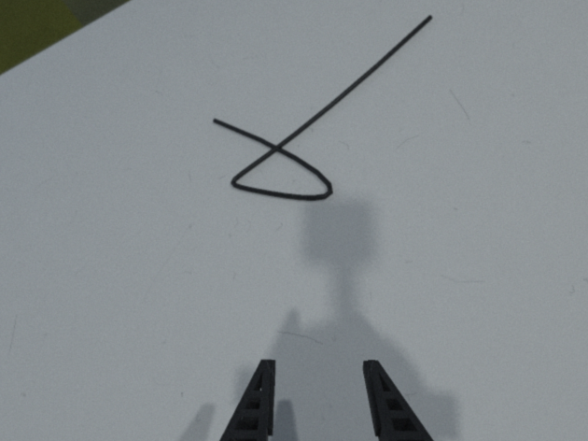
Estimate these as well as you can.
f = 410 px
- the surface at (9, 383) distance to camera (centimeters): 28.1
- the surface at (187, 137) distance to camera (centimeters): 35.9
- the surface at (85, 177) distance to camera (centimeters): 37.6
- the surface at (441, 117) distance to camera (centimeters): 28.3
